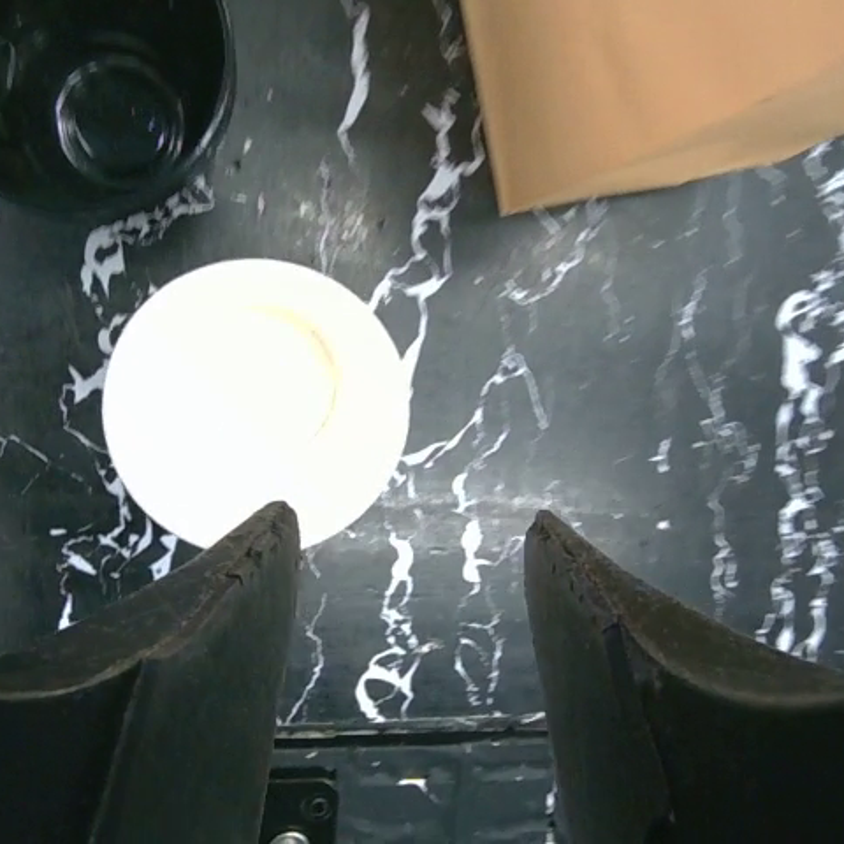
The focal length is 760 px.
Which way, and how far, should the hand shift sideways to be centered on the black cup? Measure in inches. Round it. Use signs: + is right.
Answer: -5
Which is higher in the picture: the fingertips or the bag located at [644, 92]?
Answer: the bag located at [644, 92]
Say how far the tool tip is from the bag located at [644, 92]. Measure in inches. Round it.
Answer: 5
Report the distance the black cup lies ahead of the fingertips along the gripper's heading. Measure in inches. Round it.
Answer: 8
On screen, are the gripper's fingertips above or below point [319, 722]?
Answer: above
